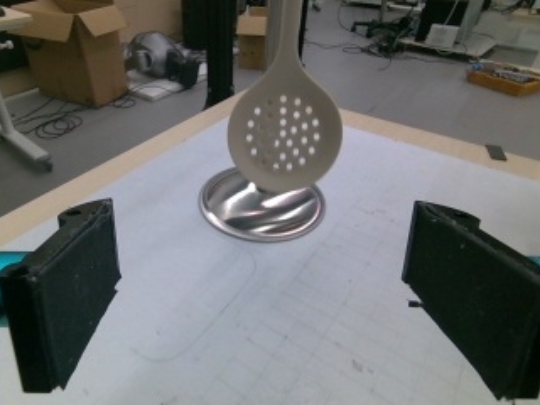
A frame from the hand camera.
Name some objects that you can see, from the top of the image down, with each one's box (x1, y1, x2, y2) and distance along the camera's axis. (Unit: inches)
cardboard box: [12, 0, 128, 106], 77.6 in
beige slotted spoon: [228, 0, 343, 192], 13.0 in
cardboard box: [236, 7, 267, 71], 97.3 in

